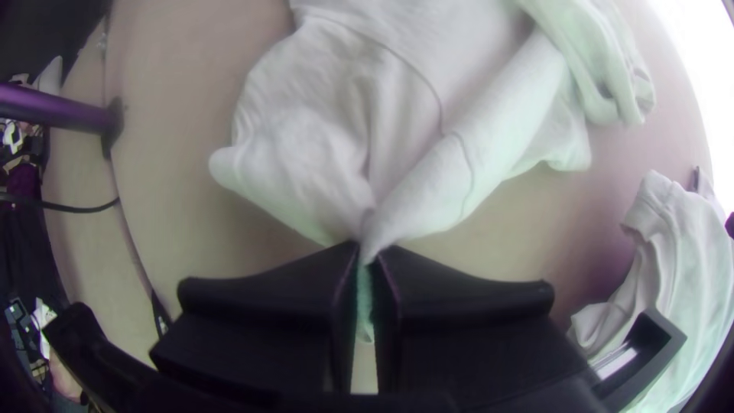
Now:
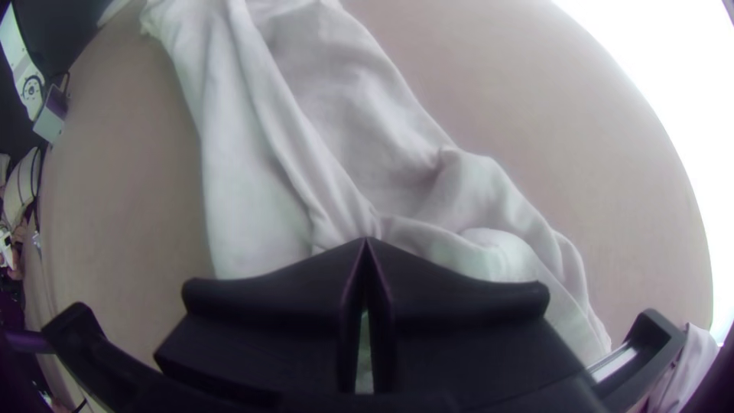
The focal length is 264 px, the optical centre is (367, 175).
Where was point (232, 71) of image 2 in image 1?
out of view
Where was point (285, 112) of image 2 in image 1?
out of view
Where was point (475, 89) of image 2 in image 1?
out of view
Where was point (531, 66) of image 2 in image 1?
out of view
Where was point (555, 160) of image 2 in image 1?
out of view
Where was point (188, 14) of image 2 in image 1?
out of view
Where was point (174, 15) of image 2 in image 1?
out of view
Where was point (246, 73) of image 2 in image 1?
out of view
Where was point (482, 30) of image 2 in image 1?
out of view
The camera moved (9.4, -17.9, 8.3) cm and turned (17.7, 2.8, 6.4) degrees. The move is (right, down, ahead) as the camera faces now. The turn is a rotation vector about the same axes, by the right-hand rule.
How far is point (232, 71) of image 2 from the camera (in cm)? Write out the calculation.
In image 1: out of view, so can't triangulate
Depth ≈ 12.9 cm
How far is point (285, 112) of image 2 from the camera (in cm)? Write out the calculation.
In image 1: out of view, so can't triangulate
Depth ≈ 12.2 cm
